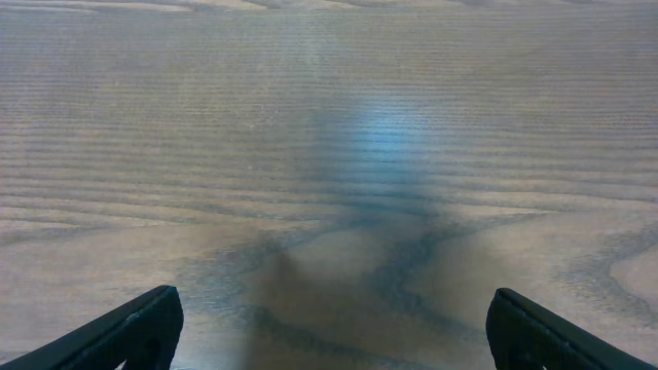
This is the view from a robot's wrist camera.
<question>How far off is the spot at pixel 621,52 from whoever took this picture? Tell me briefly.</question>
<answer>Around 244 mm.</answer>
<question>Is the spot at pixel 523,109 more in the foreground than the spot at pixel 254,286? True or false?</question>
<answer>False.</answer>
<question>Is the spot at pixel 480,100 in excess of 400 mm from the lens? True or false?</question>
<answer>False.</answer>
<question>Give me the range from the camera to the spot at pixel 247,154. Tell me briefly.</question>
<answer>About 208 mm.</answer>
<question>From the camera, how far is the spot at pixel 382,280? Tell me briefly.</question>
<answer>Approximately 175 mm.</answer>
